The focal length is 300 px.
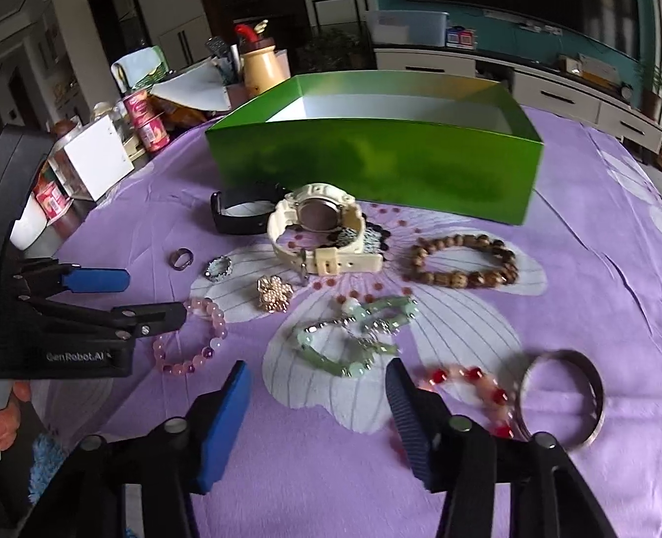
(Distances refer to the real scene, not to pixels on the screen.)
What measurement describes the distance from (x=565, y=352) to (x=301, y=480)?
158 mm

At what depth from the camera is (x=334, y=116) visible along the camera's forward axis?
396 mm

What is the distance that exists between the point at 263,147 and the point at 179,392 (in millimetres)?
198

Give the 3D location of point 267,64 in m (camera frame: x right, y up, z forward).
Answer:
(-0.101, 0.345, 0.417)

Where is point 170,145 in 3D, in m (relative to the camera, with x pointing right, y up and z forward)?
(-0.280, 0.224, 0.450)

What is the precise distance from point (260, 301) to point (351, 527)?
0.464 feet

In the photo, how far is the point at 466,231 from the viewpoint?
21.1cm

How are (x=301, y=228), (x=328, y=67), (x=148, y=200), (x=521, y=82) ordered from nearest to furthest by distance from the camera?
1. (x=301, y=228)
2. (x=148, y=200)
3. (x=521, y=82)
4. (x=328, y=67)

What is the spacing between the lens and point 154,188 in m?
0.344

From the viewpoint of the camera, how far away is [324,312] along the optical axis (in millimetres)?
180

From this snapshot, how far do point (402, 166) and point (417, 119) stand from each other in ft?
0.664

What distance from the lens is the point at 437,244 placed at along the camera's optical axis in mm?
199

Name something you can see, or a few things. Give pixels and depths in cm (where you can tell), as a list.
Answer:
- brown bead bracelet [463,261]
- green bead bracelet [352,338]
- red bead bracelet [471,391]
- gold brooch [275,291]: 18.1 cm
- open green box [372,164]: 21.9 cm
- pink bead bracelet [195,338]

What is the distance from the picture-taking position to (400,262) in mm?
199

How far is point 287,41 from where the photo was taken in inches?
114.26

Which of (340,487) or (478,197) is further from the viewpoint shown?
(478,197)

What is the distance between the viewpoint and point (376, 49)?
4.833 feet

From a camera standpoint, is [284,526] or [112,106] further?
[112,106]
